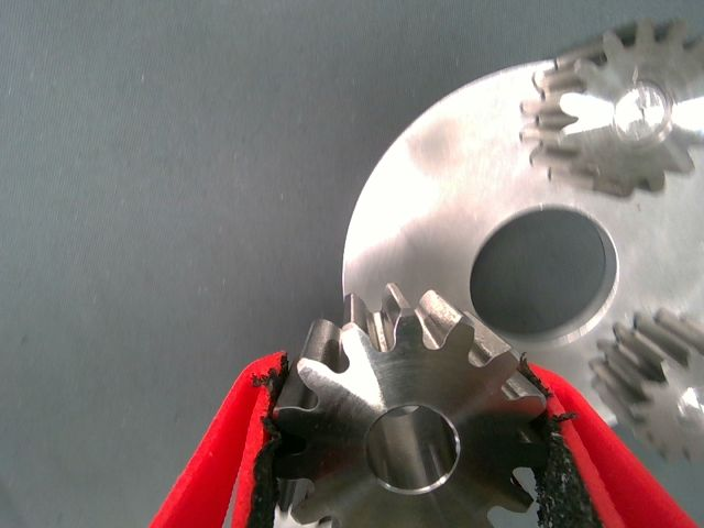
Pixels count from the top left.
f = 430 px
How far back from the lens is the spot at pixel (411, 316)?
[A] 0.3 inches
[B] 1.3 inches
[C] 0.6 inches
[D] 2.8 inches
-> [D] 2.8 inches
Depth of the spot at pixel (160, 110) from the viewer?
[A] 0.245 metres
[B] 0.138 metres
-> [B] 0.138 metres
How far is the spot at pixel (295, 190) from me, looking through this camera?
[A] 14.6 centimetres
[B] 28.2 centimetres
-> [A] 14.6 centimetres
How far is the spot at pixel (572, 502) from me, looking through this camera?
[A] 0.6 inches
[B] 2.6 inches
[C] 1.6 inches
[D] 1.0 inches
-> [B] 2.6 inches
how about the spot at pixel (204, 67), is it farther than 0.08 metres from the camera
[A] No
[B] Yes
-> [B] Yes
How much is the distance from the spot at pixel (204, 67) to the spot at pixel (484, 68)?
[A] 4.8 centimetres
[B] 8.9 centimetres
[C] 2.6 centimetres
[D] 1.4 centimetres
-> [B] 8.9 centimetres
